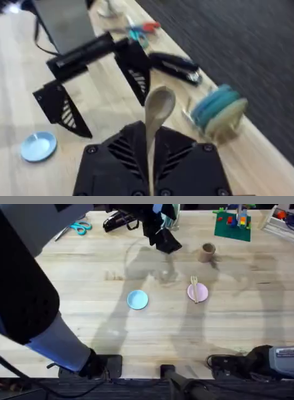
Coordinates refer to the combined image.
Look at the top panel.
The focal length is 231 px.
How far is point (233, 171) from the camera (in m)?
0.499
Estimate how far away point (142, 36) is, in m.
0.793
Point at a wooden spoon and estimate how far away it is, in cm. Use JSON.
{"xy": [157, 113], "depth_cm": 20.2}
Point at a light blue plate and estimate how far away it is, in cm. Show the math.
Position in the image: (38, 146)
Edge pixels: (20, 147), (56, 147)
Size in the image = 56 - 20 = 36 px
Real size ~ 8.2 cm
Distance = focal length * real size / size in the image = 231 * 8.2 / 36 = 52.6 cm
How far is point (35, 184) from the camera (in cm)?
47.8
